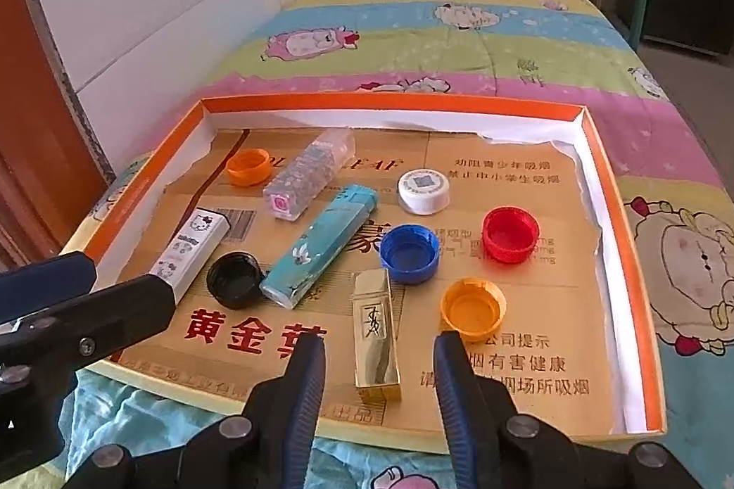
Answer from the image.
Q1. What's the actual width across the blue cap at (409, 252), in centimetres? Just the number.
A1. 3.1

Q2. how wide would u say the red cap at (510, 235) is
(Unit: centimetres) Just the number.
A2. 3.2

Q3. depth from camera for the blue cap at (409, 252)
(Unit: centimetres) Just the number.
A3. 22.5

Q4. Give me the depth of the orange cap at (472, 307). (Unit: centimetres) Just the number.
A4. 20.3

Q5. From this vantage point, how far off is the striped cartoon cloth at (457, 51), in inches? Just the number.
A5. 16.7

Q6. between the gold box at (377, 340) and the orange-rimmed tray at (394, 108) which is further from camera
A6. orange-rimmed tray

